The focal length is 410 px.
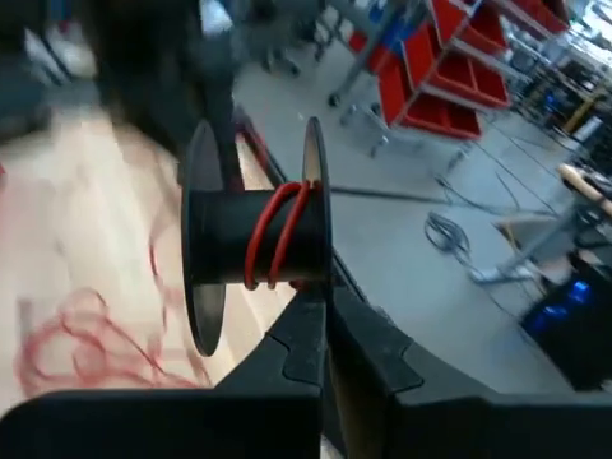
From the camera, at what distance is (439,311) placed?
2047mm

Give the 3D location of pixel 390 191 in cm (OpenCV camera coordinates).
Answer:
(56.6, -25.3, 281.4)

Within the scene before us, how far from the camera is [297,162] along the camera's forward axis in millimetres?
2508

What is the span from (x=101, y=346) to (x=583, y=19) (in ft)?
19.024

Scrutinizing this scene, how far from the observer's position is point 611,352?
199.2 cm

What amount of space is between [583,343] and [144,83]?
8.064 ft

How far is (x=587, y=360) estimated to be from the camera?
2067 millimetres

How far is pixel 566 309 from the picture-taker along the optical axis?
213.8 centimetres

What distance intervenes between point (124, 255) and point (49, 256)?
7.0cm

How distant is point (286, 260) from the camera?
0.117m

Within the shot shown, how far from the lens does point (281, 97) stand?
3.169 metres

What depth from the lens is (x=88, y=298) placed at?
37.0cm

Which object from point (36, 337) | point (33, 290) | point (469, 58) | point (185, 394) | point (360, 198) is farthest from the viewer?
point (469, 58)

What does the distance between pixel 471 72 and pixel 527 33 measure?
0.514 metres

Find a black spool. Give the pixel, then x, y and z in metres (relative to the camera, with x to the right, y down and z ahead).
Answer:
(260, 236), at (-0.013, 0.002, 0.114)

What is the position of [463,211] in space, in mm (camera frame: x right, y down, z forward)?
(1183, -139, 3167)

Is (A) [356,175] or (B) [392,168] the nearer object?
(A) [356,175]

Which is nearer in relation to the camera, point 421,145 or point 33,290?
point 33,290
